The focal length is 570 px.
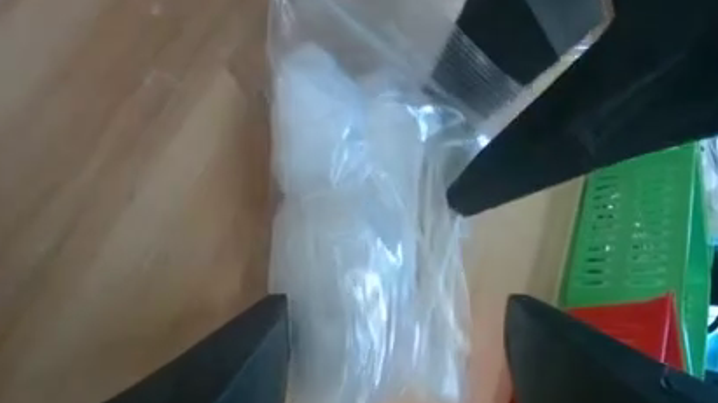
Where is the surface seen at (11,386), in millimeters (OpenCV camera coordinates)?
(-41, 22, 66)

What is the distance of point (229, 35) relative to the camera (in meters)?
0.090

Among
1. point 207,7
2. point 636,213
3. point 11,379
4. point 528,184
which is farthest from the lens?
point 636,213

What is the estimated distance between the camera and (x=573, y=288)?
0.273 metres

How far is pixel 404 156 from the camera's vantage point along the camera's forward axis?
0.414 ft

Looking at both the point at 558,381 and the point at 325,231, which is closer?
the point at 558,381

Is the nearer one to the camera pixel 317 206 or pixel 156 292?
pixel 156 292

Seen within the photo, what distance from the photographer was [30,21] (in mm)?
66

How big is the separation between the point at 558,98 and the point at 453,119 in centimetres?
2.5

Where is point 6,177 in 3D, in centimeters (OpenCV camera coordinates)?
(-4.1, -0.3, 6.5)

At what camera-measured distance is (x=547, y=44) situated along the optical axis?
0.148 meters

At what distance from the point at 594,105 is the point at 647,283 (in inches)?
6.83

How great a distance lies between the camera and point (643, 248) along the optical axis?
27.9cm

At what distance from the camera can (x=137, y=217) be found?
7.8 centimetres

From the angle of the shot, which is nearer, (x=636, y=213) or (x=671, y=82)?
(x=671, y=82)

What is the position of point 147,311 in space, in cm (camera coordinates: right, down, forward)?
(-3.0, 1.6, 8.0)

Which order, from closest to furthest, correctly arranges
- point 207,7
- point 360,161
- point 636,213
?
1. point 207,7
2. point 360,161
3. point 636,213

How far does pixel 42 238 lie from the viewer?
68 mm

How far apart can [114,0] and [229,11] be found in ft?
0.064

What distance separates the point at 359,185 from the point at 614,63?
0.063 m

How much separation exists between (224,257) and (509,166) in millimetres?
78

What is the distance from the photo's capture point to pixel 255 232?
9.6 centimetres

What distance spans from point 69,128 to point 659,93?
0.113 meters
